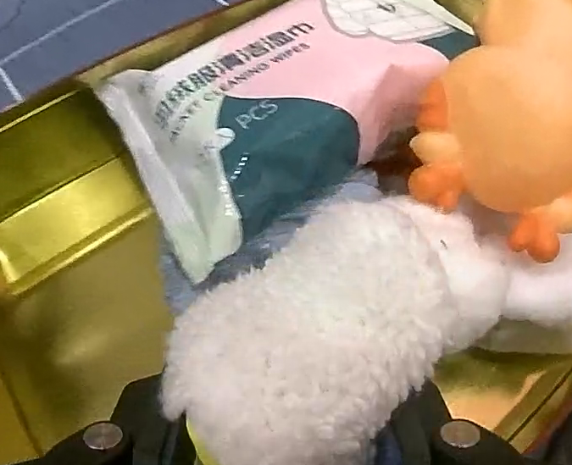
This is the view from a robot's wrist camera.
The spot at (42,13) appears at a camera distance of 274 mm.
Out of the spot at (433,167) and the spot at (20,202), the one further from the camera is the spot at (20,202).
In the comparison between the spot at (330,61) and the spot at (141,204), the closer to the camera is the spot at (330,61).
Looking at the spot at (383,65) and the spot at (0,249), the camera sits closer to the spot at (383,65).
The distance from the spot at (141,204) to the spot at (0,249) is 59 mm.
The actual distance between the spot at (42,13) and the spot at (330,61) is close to 224 mm.
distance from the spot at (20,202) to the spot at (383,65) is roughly 143 mm
